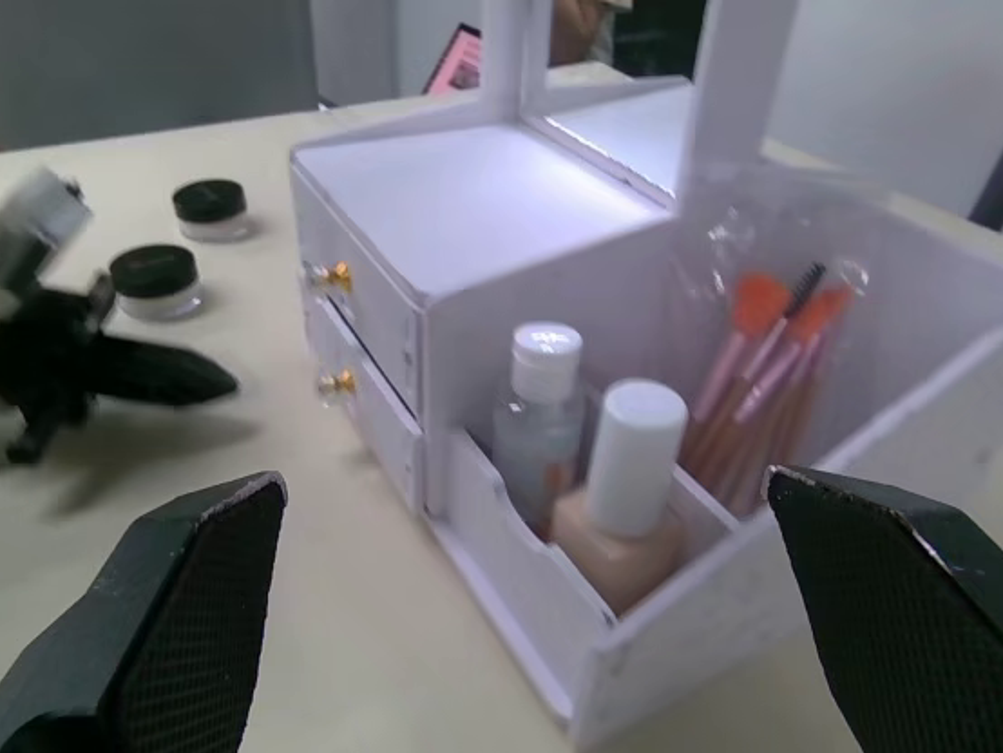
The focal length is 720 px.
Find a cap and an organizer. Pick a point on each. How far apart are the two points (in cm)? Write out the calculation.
Cap: pixel (641, 415), depth ≈ 20.1 cm
Organizer: pixel (457, 225), depth ≈ 28.5 cm
Offset across the image ≈ 9.4 cm
Depth offset = 28.5 - 20.1 = 8.4 cm
Total distance = √(offset across the image² + depth offset²) = √(9.4² + 8.4²) = 12.6 cm
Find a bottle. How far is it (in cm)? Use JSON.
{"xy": [538, 420], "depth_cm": 24.4}
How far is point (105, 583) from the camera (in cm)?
6.3
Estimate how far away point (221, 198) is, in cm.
51.9
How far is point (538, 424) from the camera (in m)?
0.245
